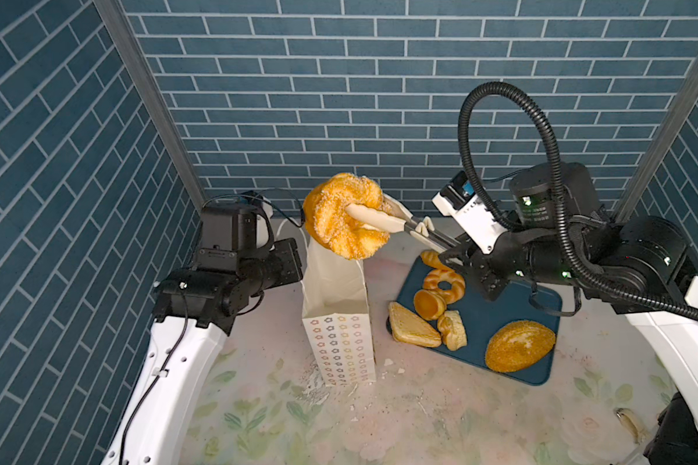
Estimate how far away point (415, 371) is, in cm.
94.6
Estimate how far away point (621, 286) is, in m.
0.37
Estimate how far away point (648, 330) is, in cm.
39.3
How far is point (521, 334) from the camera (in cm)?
93.2
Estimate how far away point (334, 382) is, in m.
0.90
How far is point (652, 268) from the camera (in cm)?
35.5
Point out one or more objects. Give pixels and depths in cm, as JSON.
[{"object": "triangular toast slice", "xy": [406, 327], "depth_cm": 94.8}, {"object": "small wooden piece", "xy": [624, 415], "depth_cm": 86.1}, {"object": "large sesame bread loaf", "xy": [515, 346], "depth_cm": 92.0}]
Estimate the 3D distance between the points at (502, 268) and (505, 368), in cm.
49.6
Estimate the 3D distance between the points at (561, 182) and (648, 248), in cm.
9.2
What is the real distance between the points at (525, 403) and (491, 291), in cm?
50.1
